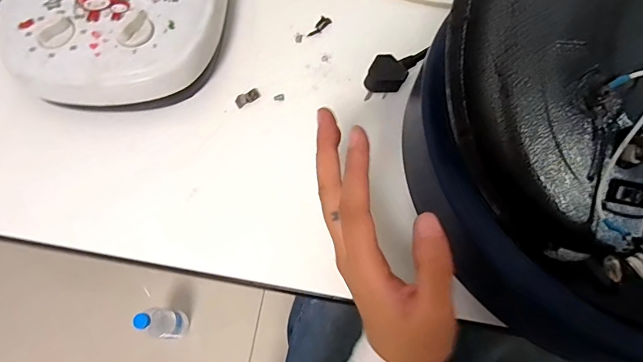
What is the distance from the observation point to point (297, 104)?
0.36m

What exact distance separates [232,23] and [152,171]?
6.43 inches

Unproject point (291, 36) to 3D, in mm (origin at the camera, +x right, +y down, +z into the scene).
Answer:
(-29, -139, 391)

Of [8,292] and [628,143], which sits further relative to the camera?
[8,292]

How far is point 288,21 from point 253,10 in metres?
0.04

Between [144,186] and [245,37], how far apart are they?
0.17 m

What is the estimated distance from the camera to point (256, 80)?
37.0cm

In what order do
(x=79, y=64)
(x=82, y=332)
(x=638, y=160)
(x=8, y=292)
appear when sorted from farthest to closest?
(x=82, y=332)
(x=8, y=292)
(x=79, y=64)
(x=638, y=160)

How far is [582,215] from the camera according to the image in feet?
0.80

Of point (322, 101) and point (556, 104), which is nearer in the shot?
point (556, 104)

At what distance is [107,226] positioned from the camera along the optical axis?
0.32 m

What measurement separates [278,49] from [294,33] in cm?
2.4

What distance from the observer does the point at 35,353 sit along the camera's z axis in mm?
1183

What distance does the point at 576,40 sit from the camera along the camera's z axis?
22.3 cm

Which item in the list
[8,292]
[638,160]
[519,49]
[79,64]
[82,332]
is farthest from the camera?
[82,332]

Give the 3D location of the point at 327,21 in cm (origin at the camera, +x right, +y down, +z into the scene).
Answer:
(0.5, -15.4, 39.6)

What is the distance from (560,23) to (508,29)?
0.100ft

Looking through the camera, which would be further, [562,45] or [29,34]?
[29,34]

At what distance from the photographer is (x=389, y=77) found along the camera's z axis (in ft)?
1.12

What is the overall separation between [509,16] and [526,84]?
3.6cm

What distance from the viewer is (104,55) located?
32.1cm

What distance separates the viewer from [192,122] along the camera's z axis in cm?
35.8

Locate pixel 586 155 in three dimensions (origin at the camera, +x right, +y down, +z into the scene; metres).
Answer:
(0.148, -0.015, 0.234)
